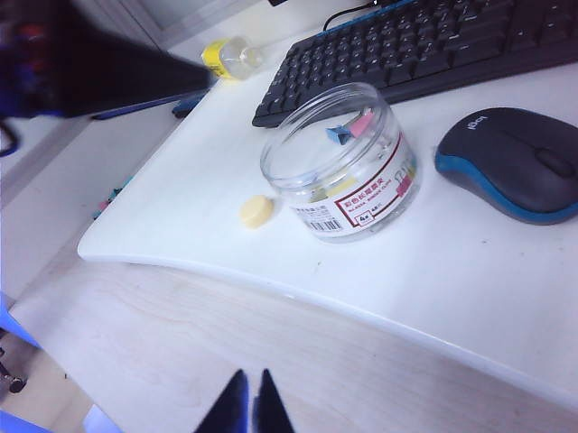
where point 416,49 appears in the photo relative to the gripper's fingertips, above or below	above
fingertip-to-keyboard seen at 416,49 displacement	4.4 inches to the right, 0.6 inches up, 13.0 inches forward
